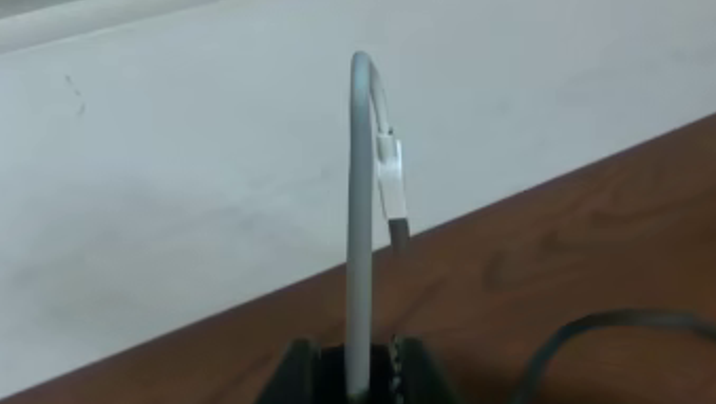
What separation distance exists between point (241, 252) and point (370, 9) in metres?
0.27

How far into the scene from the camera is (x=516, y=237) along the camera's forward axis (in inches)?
31.46

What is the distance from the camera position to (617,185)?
859mm

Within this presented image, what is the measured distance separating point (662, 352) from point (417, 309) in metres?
0.25

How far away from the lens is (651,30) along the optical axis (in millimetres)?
754

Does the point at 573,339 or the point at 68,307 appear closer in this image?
the point at 68,307

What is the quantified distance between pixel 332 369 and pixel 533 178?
2.580 feet

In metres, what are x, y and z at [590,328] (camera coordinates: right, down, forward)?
(0.238, 0.128, 0.717)

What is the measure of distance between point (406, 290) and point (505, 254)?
12.4cm

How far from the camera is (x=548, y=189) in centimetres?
85.3

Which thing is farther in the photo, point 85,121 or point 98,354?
point 98,354

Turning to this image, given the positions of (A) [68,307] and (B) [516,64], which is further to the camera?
(B) [516,64]

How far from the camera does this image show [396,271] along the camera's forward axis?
0.77m

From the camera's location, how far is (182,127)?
21.51 inches

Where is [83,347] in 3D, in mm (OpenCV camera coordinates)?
(-262, 138, 670)

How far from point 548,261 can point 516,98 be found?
18.9 cm

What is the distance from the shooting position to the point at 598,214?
0.82 metres

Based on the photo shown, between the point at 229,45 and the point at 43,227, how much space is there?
21.0cm

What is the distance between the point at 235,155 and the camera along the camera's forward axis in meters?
0.59

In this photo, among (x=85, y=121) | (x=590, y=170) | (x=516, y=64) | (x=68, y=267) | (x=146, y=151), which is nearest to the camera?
(x=85, y=121)

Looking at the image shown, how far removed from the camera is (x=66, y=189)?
53.5 centimetres

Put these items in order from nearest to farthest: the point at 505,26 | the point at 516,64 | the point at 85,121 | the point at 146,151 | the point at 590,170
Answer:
1. the point at 85,121
2. the point at 146,151
3. the point at 505,26
4. the point at 516,64
5. the point at 590,170

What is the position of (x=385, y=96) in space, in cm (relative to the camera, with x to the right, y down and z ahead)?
(2.5, -9.8, 62.9)
